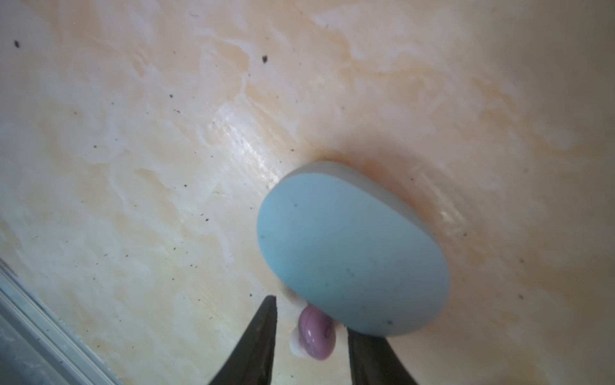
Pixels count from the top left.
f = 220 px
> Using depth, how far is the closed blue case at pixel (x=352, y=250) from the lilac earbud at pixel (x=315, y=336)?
around 5.1 centimeters
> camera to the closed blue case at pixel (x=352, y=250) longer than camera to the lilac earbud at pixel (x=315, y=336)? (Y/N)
N
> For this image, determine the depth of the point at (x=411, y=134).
around 7.2 centimeters
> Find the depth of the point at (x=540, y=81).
around 6.0 centimeters
